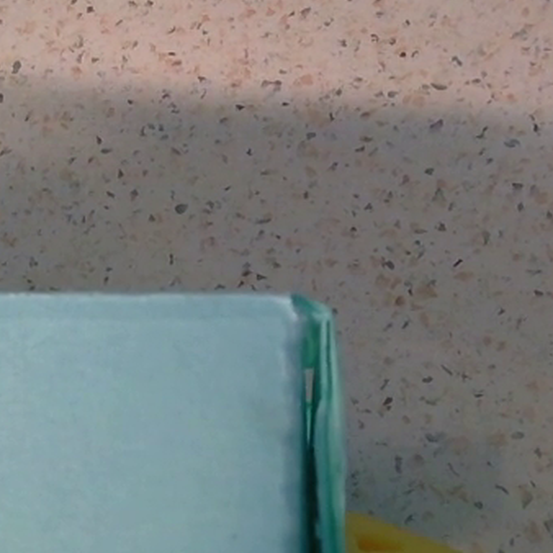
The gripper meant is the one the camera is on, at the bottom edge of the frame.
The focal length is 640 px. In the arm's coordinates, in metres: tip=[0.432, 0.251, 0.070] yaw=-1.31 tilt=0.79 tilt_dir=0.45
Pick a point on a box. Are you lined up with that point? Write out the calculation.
Box: pixel (36, 493)
Going straight down, the gripper lands at: (304, 545)
Error right in the picture ≈ -0.015 m
Error up in the picture ≈ 0.006 m
Picture right, in the arm's axes = (cos(yaw), sin(yaw)) = (cos(-1.31), sin(-1.31)) = (0.258, -0.966)
Picture up, in the arm's axes = (-sin(yaw), cos(yaw)) = (0.966, 0.258)
Move = error right * picture right + error up * picture up = -0.015 * (0.258, -0.966) + 0.006 * (0.966, 0.258) = (0.002, 0.016) m
New position = tip + move = (0.432, 0.251) + (0.002, 0.016) = (0.434, 0.267) m
Length of the move = sqrt(0.002^2 + 0.016^2) = 0.016 m
Lined up (within 0.02 m)? 0.016 < 0.02, so yes
